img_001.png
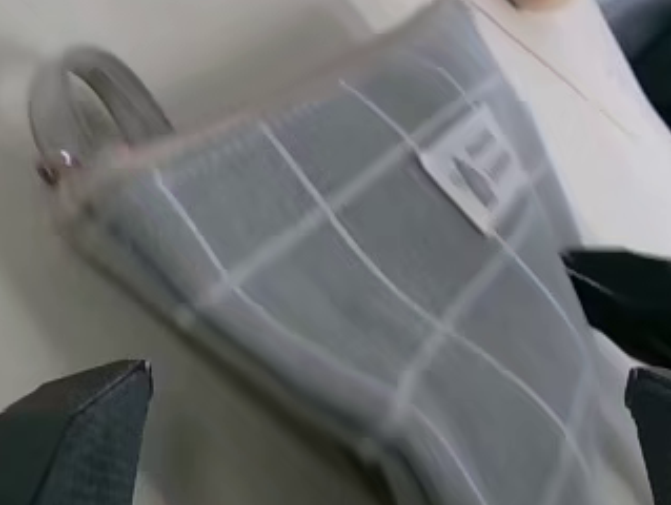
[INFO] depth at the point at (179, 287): 12.0 cm
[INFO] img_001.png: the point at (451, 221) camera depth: 19.2 cm
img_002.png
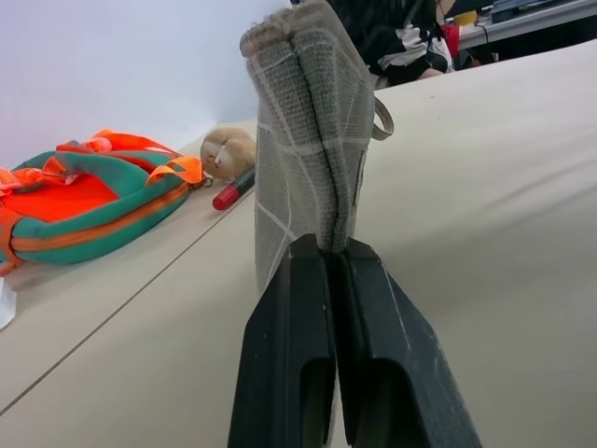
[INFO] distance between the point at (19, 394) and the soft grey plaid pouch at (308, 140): 27.3 cm
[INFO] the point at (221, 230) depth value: 35.3 cm
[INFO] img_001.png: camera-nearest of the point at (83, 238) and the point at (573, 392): The point at (83, 238)
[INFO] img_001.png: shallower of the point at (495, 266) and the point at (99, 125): The point at (99, 125)
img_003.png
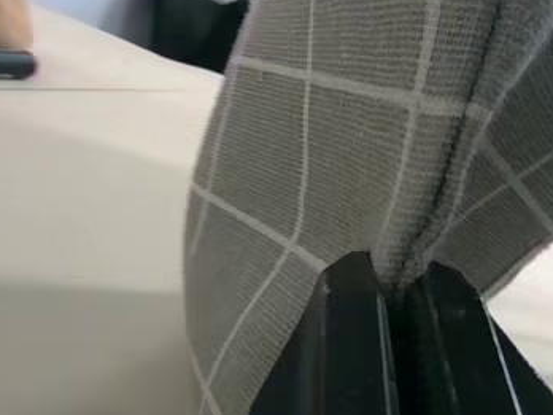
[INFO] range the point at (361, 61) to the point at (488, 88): 3.2 cm
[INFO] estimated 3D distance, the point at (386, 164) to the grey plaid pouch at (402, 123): 0.7 cm
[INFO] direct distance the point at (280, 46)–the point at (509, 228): 6.9 cm
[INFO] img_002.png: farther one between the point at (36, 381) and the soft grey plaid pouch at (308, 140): The point at (36, 381)
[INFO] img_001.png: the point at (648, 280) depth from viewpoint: 25.4 cm
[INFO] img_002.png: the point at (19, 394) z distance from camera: 23.6 cm
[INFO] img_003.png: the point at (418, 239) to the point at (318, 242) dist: 3.1 cm
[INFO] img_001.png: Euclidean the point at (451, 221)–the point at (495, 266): 1.5 cm
